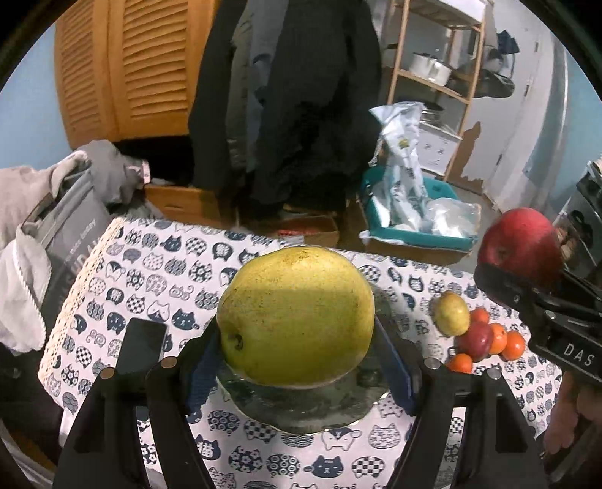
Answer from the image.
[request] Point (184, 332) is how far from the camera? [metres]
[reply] 0.306 m
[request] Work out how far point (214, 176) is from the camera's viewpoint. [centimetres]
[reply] 57.5 cm
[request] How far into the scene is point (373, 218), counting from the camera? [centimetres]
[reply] 55.5 cm
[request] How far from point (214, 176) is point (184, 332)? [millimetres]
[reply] 418 mm
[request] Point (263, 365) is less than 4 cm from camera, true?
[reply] nope
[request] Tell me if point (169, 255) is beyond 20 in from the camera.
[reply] nope
